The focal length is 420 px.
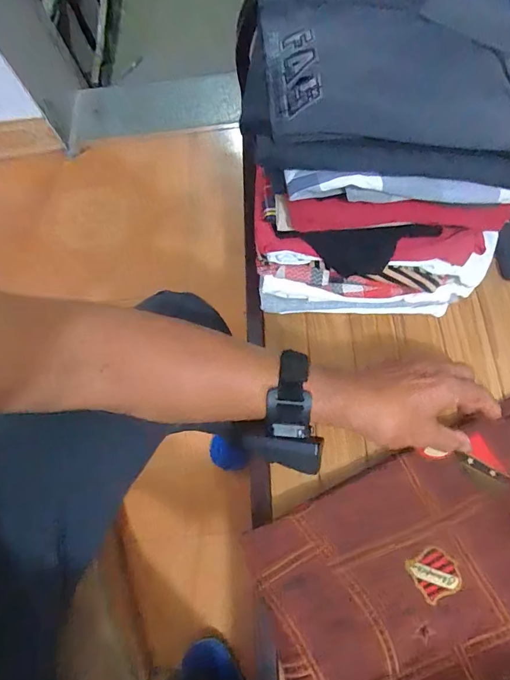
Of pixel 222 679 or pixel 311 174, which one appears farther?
pixel 222 679

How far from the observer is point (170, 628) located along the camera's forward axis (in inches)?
28.15

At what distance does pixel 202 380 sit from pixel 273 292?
0.16 metres

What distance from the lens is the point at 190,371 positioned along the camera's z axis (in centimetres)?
32.7

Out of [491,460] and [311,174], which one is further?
[491,460]

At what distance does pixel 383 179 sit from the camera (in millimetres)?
291

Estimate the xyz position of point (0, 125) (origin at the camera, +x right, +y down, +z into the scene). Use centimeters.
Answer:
(-63.4, -54.6, 110.6)

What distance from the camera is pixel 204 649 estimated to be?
68.2 cm

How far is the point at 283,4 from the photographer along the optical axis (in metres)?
0.33

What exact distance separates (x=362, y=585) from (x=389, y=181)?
1.100 ft

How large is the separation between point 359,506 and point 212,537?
472 millimetres

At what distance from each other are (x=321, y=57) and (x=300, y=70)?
0.79 inches

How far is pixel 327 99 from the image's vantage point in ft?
0.94

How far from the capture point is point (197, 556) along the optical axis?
762 mm

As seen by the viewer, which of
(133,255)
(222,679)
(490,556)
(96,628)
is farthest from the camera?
(133,255)

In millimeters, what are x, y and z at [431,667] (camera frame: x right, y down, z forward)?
(143, 261, 324)

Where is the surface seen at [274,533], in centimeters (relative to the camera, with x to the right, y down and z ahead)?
(2.1, 17.5, 38.0)

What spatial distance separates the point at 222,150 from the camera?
1.14 metres

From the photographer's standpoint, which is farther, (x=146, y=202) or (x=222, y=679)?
(x=146, y=202)

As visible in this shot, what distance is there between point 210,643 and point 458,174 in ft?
2.49

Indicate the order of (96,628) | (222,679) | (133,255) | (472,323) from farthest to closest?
(133,255) → (222,679) → (96,628) → (472,323)

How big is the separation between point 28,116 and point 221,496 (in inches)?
40.28

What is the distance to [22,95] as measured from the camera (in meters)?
1.02
